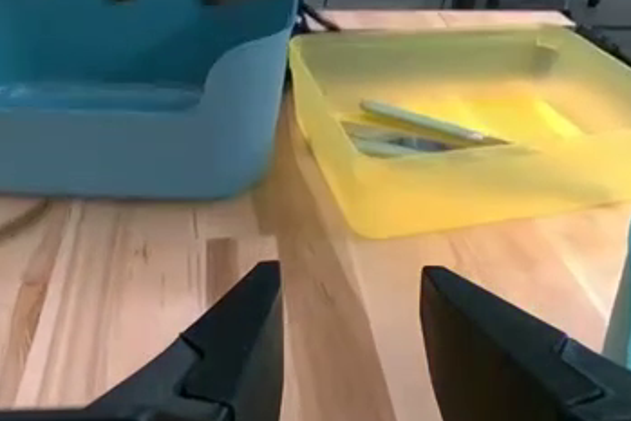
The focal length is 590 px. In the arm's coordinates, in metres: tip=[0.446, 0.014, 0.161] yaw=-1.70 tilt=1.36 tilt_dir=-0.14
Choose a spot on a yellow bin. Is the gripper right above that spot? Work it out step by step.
Yellow bin: at (499, 149)
Going straight down, the gripper lands: below the image
Offset right in the image ≈ 0.106 m
Offset up in the image ≈ 0.229 m
Image right, in the arm's axes = (cos(yaw), sin(yaw)) = (cos(-1.70), sin(-1.70)) = (-0.129, -0.992)
Image up, in the arm's axes = (-sin(yaw), cos(yaw)) = (0.992, -0.129)
Move = offset right × image right + offset up × image up = 0.106 × (-0.129, -0.992) + 0.229 × (0.992, -0.129) = (0.213, -0.135) m
Goal = tip + move = (0.446, 0.014) + (0.213, -0.135) = (0.659, -0.121) m
Length of the move = √(0.213² + (-0.135)²) = 0.252 m
Lined up (within 0.02 m)? 0.252 ≥ 0.02, so no
